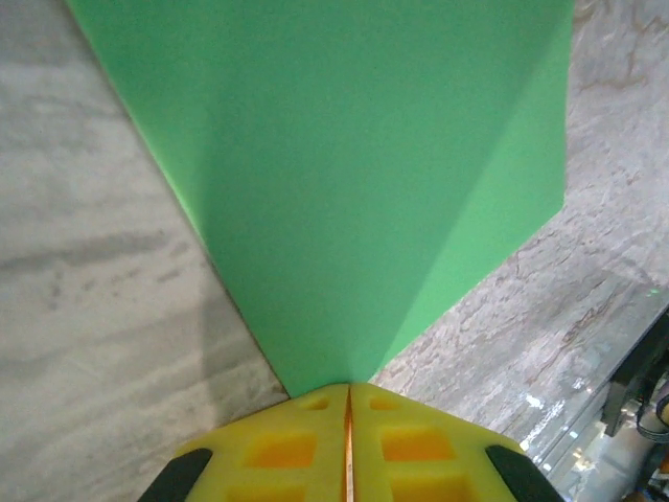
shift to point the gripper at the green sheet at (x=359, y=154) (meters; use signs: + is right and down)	0.00, -0.06
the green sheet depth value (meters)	0.07
